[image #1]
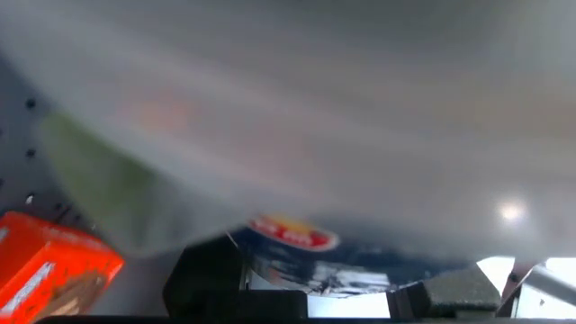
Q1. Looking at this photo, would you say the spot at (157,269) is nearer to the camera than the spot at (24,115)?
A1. no

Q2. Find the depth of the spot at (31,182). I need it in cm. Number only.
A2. 19.4

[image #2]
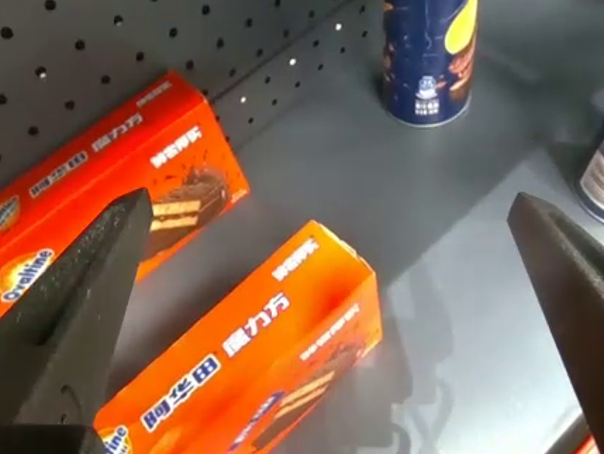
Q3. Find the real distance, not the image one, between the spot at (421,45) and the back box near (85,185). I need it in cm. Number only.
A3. 21.1

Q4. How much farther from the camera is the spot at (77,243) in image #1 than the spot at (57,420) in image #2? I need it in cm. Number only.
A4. 14.4

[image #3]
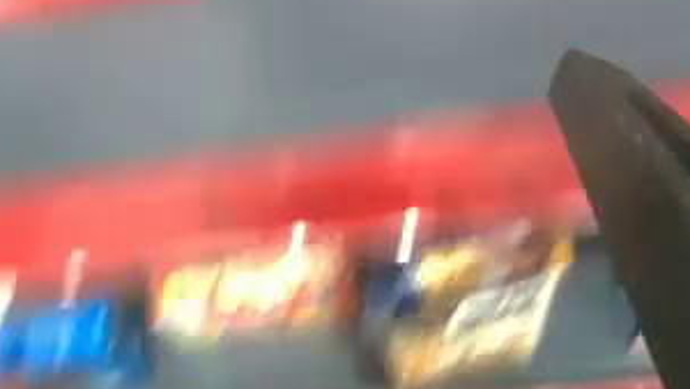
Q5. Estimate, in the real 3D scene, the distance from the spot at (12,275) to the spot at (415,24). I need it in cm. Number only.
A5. 17.2

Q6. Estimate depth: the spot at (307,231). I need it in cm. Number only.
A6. 26.6

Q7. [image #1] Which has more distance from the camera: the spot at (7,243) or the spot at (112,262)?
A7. spot at (112,262)

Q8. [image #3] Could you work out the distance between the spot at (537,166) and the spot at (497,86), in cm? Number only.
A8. 2.9

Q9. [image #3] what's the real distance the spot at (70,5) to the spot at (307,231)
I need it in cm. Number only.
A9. 13.2

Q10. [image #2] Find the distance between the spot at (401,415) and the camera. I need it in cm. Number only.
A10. 25.6

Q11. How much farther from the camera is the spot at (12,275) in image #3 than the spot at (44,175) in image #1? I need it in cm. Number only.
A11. 6.3

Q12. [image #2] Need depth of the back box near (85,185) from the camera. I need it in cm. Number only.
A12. 24.4

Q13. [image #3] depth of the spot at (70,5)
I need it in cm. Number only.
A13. 28.4

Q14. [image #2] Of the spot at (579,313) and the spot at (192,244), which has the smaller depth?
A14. spot at (579,313)

